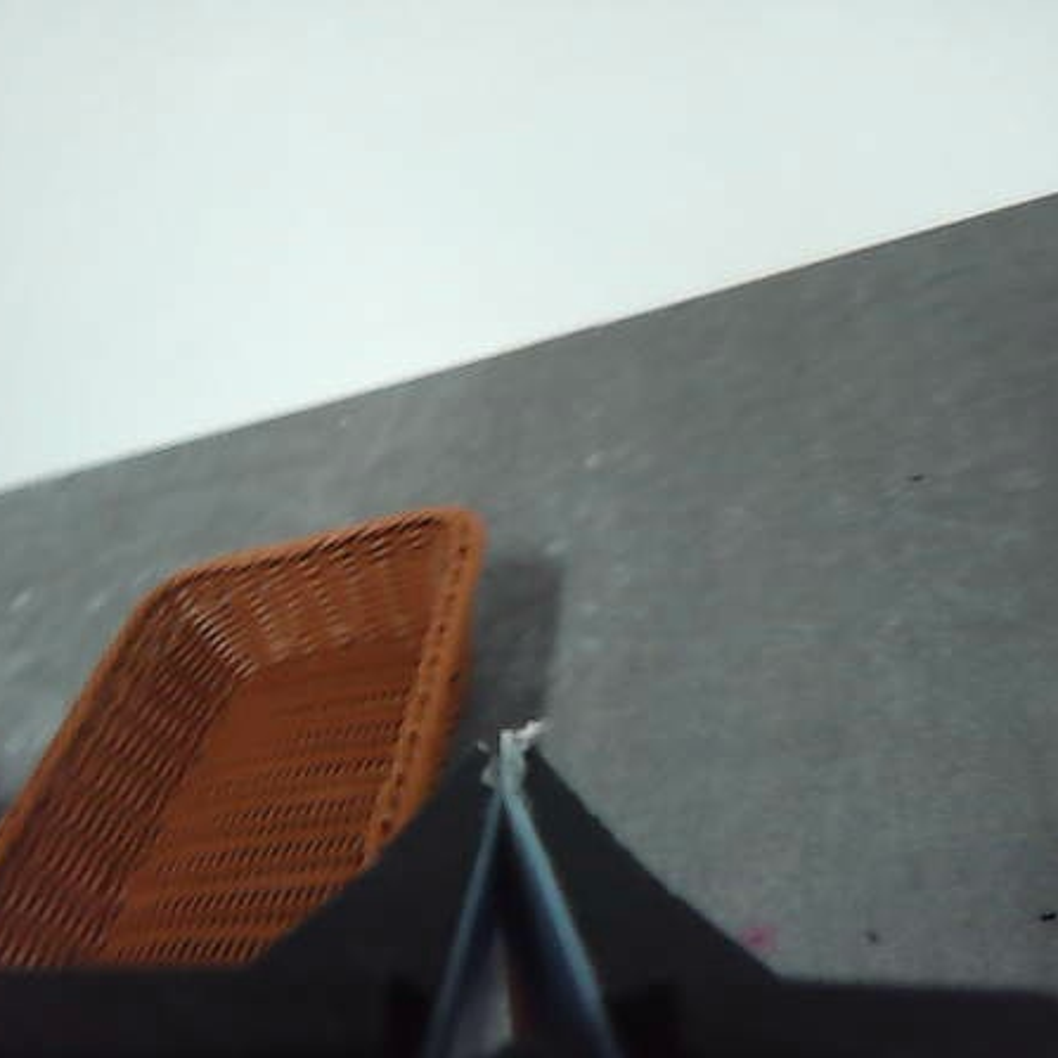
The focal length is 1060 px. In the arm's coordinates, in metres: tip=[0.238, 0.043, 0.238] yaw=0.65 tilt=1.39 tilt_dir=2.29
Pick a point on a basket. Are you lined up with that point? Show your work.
Basket: pixel (240, 758)
Going straight down, the gripper lands: below the image
Gap right in the image ≈ -0.203 m
Gap up in the image ≈ 0.277 m
Image right, in the arm's axes = (cos(yaw), sin(yaw)) = (cos(0.65), sin(0.65)) = (0.796, 0.605)
Image up, in the arm's axes = (-sin(yaw), cos(yaw)) = (-0.605, 0.796)
Move = gap right · image right + gap up · image up = -0.203 · (0.796, 0.605) + 0.277 · (-0.605, 0.796) = (-0.329, 0.098) m
Target = tip + move = (0.238, 0.043) + (-0.329, 0.098) = (-0.091, 0.141) m
Distance to move = √((-0.329)² + 0.098²) = 0.343 m
Lined up (within 0.02 m)? 0.343 ≥ 0.02, so no
